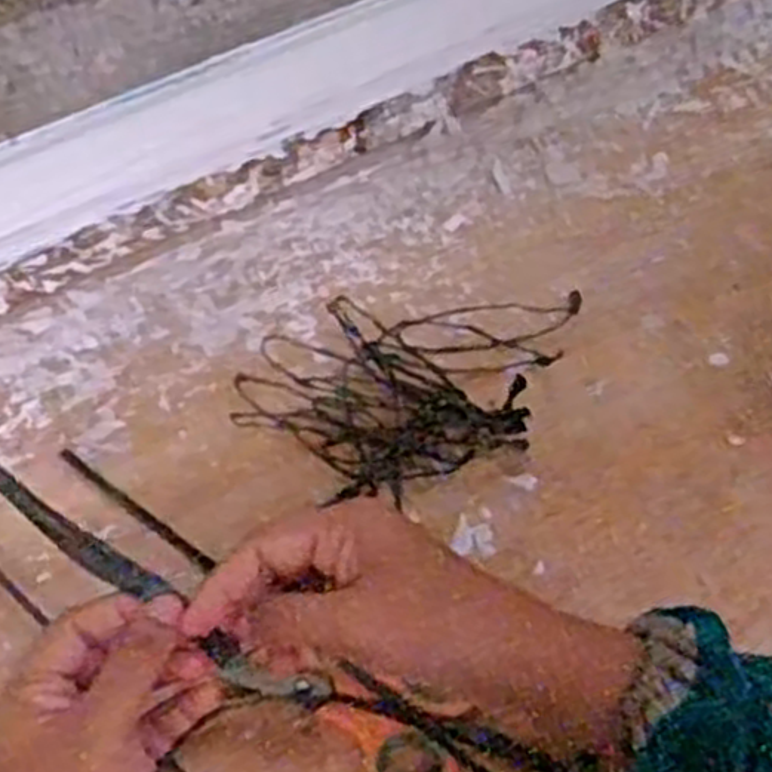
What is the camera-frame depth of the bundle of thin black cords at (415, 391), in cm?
58.1
